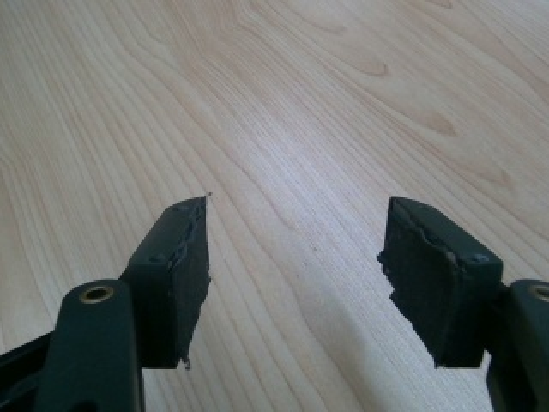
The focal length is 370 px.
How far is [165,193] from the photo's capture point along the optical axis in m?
0.19

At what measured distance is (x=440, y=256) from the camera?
7.6 cm

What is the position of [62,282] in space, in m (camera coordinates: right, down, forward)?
(-0.101, 0.036, 0.175)

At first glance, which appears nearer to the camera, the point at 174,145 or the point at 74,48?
the point at 174,145

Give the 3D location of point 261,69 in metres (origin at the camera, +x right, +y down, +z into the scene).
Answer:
(-0.008, -0.080, 0.218)

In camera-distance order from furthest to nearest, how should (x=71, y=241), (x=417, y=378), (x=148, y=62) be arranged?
(x=148, y=62), (x=71, y=241), (x=417, y=378)

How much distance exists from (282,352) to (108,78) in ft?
0.63

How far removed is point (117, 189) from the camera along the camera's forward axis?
19.4 centimetres

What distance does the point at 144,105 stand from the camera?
0.22m

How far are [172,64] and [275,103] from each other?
0.07 m

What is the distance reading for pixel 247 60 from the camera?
223 mm

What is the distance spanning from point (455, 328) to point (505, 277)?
0.10 meters

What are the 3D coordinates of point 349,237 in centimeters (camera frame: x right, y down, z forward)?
(3.4, 1.4, 16.9)

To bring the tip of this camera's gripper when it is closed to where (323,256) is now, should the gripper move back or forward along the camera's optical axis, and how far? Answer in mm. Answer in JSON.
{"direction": "forward", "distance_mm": 54}

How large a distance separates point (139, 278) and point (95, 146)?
177 millimetres

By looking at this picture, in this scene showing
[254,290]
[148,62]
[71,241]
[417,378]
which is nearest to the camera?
[417,378]

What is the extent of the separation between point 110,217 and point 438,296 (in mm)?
161

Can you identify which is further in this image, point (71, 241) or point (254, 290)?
point (71, 241)

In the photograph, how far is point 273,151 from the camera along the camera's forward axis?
19.3 centimetres

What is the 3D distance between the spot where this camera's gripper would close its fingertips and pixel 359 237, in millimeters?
65

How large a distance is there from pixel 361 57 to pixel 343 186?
0.276ft

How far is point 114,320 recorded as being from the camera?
0.165ft

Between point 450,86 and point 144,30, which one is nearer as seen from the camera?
point 450,86

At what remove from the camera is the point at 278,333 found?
0.507ft

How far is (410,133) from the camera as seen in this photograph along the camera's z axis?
18.9cm

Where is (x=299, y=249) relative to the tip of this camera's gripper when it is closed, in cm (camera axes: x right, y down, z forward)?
(0.5, 1.3, 5.7)

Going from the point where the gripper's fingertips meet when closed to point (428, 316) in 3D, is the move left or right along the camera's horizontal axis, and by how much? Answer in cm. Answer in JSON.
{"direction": "right", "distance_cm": 2.7}
